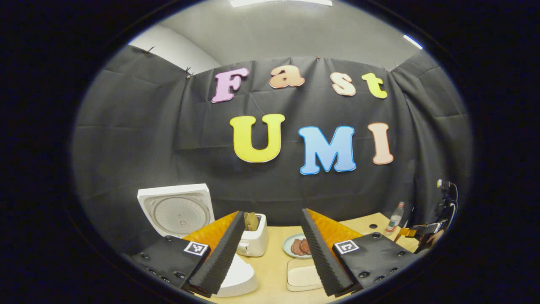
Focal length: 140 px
[request] What's the depth to the rice cooker at pixel (x=177, y=211)? In m, please. Round it.
[reply] Approx. 0.34 m
[request] Give the depth of the surface at (x=200, y=227) relative to the camera. In m, please. Round it.
[reply] Approx. 0.41 m
[request] Distance of the surface at (x=285, y=229) from the lens? In m, please. Round it.
[reply] Approx. 0.72 m
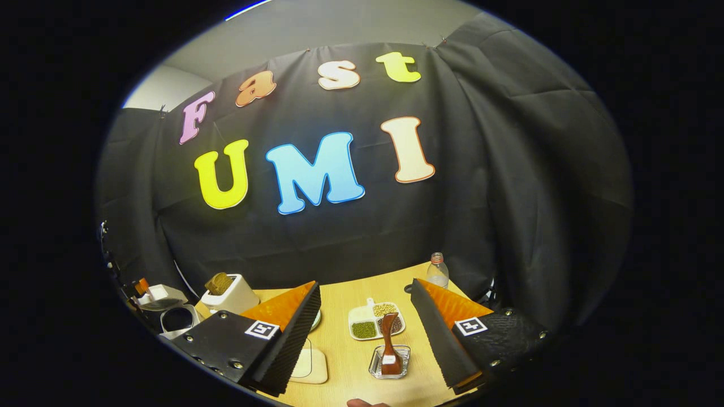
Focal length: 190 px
[request] What's the depth to the surface at (x=224, y=204)? In m, please. Round it.
[reply] Approx. 0.61 m
[request] Give the depth of the surface at (x=268, y=212) relative to the camera. In m, please. Round it.
[reply] Approx. 0.65 m
[request] Distance of the surface at (x=372, y=115) from the lens? In m, please. Round it.
[reply] Approx. 0.65 m
